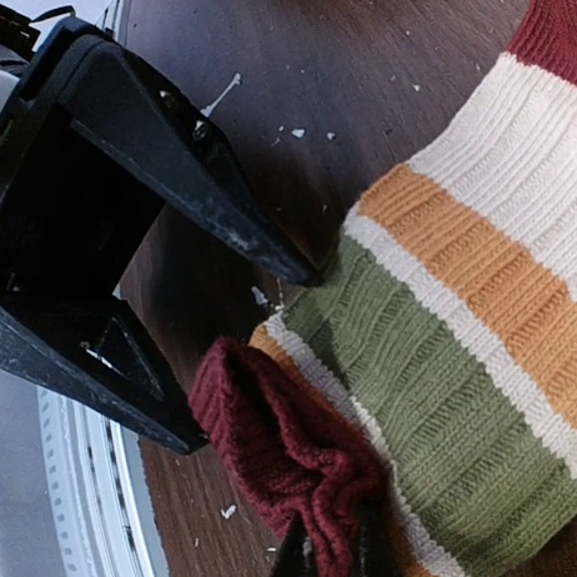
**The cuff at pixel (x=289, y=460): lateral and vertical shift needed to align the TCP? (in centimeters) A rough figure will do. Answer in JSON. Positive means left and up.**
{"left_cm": 1, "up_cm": 2}

